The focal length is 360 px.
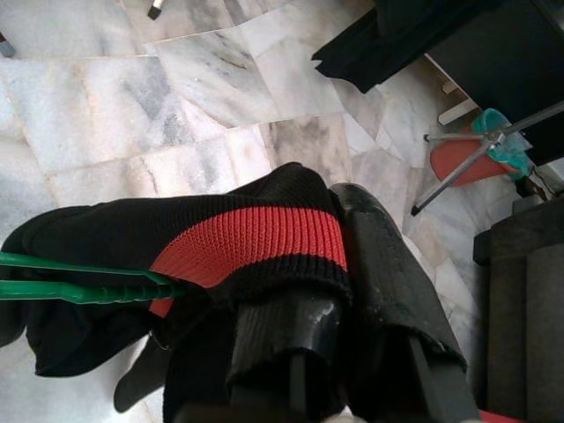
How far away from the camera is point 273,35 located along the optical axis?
4.013ft

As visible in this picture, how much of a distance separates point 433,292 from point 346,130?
125.4 cm

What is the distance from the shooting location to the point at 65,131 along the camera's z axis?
780 millimetres

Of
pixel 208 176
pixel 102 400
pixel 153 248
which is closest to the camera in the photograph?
pixel 153 248

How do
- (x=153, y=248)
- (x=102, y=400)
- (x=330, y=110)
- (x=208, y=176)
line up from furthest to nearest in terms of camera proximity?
(x=330, y=110), (x=208, y=176), (x=102, y=400), (x=153, y=248)

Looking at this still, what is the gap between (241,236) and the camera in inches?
2.46

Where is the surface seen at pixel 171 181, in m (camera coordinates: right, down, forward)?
(-0.272, -0.064, 0.866)

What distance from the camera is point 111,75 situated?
867mm

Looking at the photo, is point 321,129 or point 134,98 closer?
point 134,98

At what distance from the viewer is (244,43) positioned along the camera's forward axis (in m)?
1.135

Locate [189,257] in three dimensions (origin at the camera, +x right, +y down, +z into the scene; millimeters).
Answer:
(-18, 10, 68)

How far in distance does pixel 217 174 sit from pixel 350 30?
0.572 metres

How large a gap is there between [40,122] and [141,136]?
0.203 m

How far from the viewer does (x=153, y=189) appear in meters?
0.840

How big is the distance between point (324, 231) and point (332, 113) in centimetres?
125.4

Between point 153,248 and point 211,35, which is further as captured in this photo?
point 211,35

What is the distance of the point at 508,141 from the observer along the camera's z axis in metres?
1.299

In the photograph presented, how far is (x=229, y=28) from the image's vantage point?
1.121 meters

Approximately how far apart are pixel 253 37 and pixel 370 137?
0.541 m

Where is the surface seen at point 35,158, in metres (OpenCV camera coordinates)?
(-0.514, -0.102, 0.737)

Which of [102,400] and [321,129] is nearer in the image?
[102,400]

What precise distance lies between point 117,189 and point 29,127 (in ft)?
0.697

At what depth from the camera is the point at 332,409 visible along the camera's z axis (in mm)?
68
